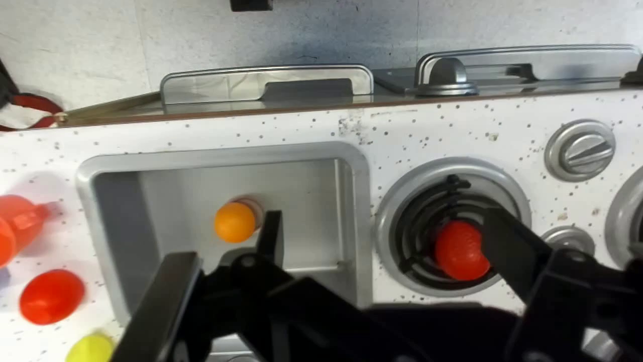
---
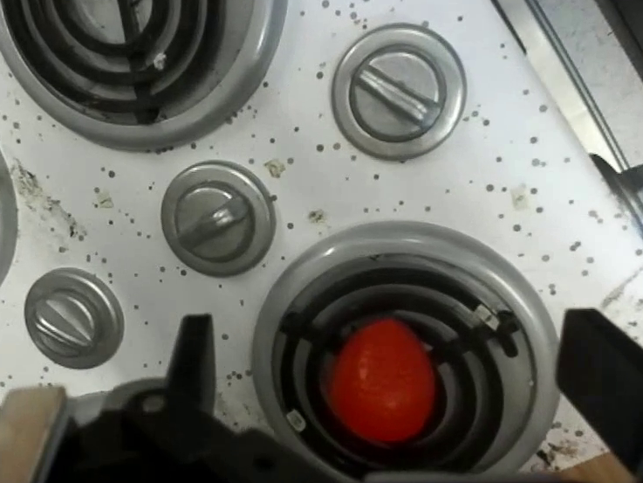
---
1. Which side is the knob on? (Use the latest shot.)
Left
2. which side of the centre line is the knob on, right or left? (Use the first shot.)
Right
